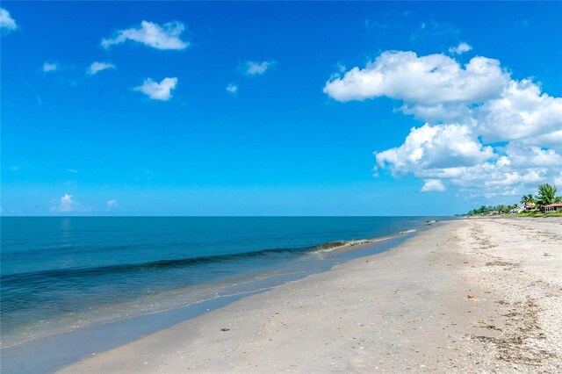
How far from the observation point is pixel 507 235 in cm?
4772

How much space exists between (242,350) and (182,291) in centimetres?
1438

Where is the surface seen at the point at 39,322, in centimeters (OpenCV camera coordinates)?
(-1155, 648, 1684)

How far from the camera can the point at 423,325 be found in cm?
1152

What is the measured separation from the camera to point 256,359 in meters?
9.76

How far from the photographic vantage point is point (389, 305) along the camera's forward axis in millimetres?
14477

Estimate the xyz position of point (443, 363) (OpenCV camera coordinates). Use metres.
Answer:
(3.89, 4.21, 8.43)

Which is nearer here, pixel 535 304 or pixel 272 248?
pixel 535 304

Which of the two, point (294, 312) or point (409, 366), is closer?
point (409, 366)

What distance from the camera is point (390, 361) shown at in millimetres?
8758

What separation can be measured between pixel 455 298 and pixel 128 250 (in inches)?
2161

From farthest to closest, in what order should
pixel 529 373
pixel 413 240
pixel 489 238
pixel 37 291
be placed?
pixel 413 240
pixel 489 238
pixel 37 291
pixel 529 373

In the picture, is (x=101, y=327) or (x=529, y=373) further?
(x=101, y=327)

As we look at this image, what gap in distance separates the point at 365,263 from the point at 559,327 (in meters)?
21.7

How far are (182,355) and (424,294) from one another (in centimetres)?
1095

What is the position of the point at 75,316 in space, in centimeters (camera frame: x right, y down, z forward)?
(-1039, 654, 1780)

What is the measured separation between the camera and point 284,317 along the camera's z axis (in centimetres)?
1420

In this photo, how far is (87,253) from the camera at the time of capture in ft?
179

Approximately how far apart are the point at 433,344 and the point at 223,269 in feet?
92.8

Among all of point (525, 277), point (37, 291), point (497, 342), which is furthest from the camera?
point (37, 291)

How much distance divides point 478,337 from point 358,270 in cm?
1747

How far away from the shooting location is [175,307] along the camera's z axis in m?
18.7

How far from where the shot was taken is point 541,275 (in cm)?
1836
